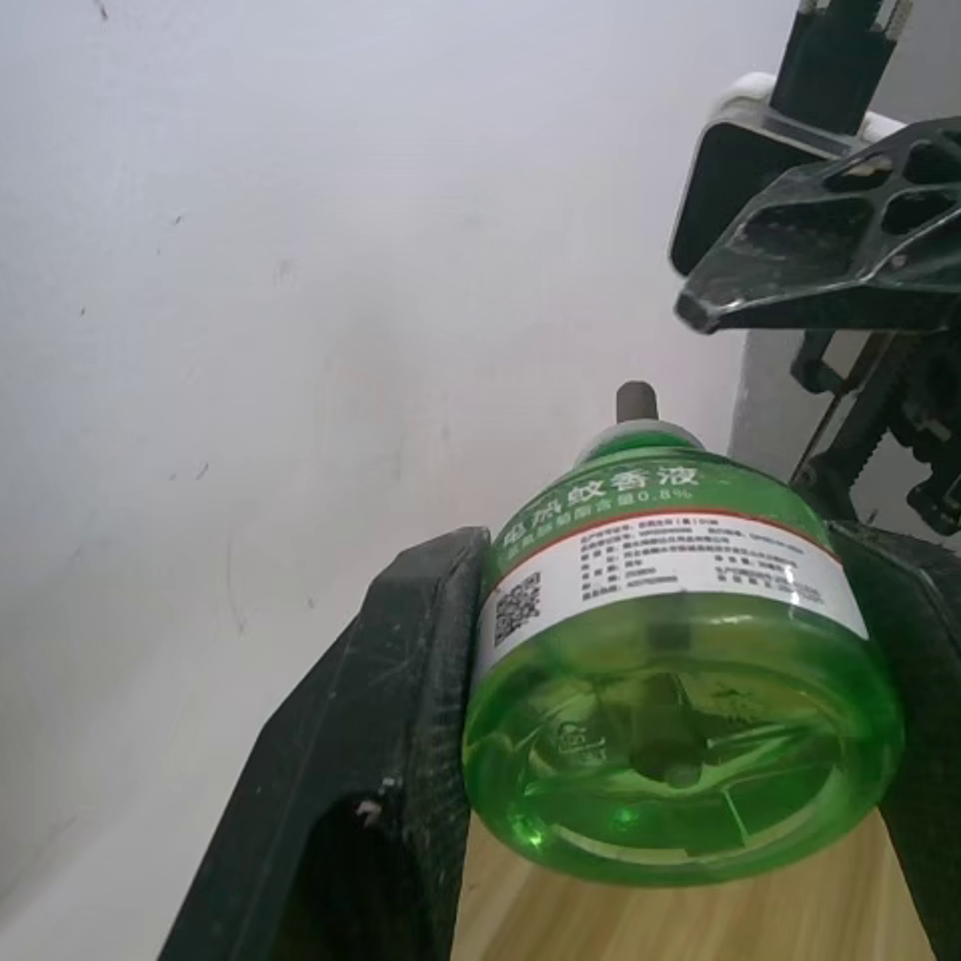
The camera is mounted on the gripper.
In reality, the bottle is 5 centimeters wide.
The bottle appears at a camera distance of 7 centimeters.
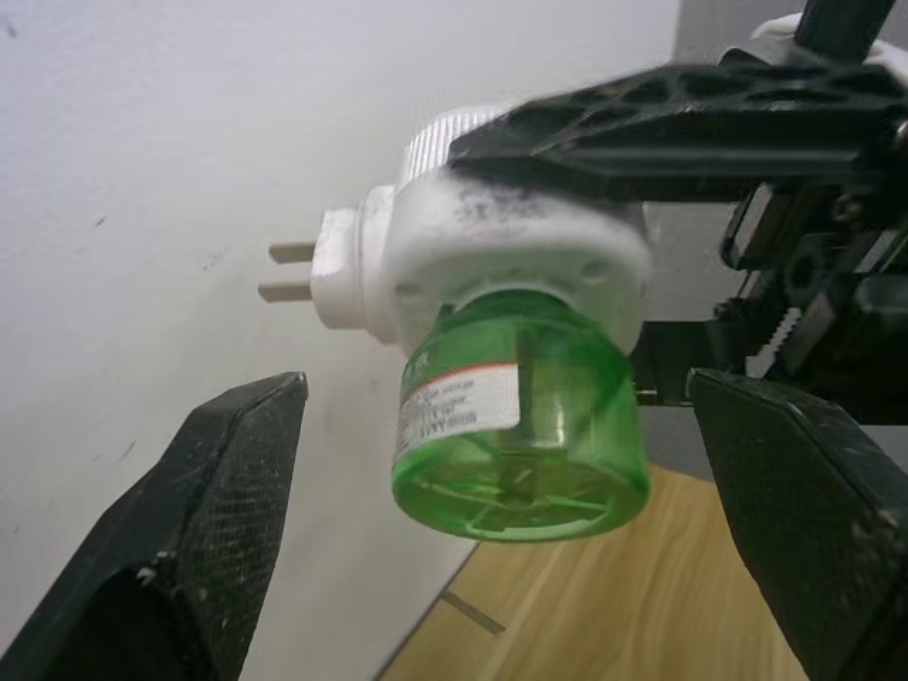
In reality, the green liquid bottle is 4 centimeters wide.
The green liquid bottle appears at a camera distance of 8 centimeters.
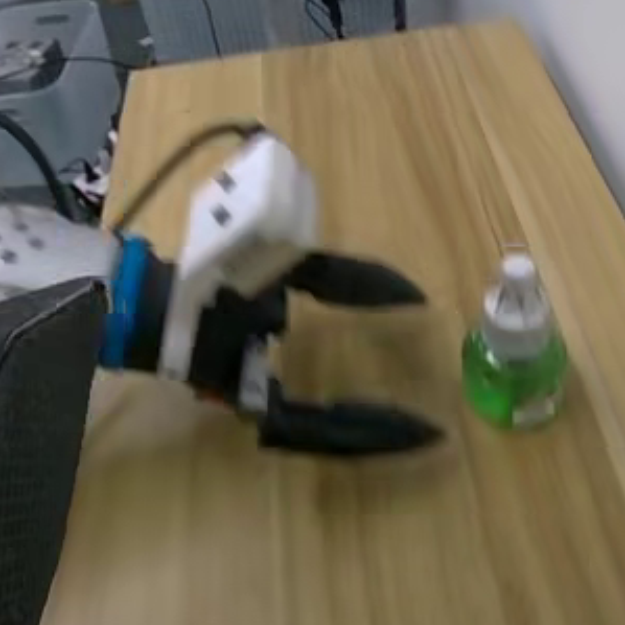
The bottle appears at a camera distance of 33 centimeters.
